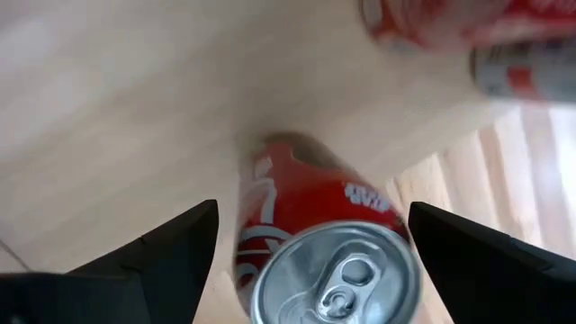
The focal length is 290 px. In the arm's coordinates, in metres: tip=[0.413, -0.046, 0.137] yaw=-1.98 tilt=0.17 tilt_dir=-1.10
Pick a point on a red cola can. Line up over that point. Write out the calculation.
Red cola can: at (320, 243)
Where the gripper would land: (321, 211)
Gap right in the picture ≈ -0.007 m
Gap up in the picture ≈ 0.003 m
Picture right, in the arm's axes = (cos(yaw), sin(yaw)) = (cos(-1.98), sin(-1.98)) = (-0.398, -0.917)
Picture up, in the arm's axes = (-sin(yaw), cos(yaw)) = (0.917, -0.398)
Move = gap right * picture right + gap up * picture up = -0.007 * (-0.398, -0.917) + 0.003 * (0.917, -0.398) = (0.006, 0.005) m
Target = tip + move = (0.413, -0.046) + (0.006, 0.005) = (0.419, -0.041) m
Length of the move = sqrt(0.006^2 + 0.005^2) = 0.008 m
Already lined up (within 0.02 m)? 0.008 < 0.02, so yes
